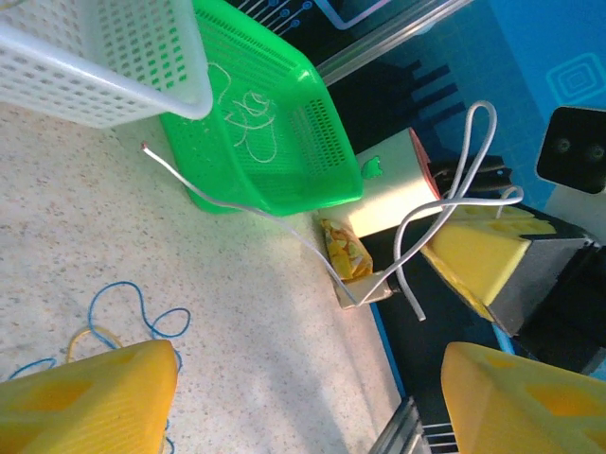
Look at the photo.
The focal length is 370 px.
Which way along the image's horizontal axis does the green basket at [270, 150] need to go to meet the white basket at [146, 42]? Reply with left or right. left
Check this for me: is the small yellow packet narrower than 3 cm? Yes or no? no
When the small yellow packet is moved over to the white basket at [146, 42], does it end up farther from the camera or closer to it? closer
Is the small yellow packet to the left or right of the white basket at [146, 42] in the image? right
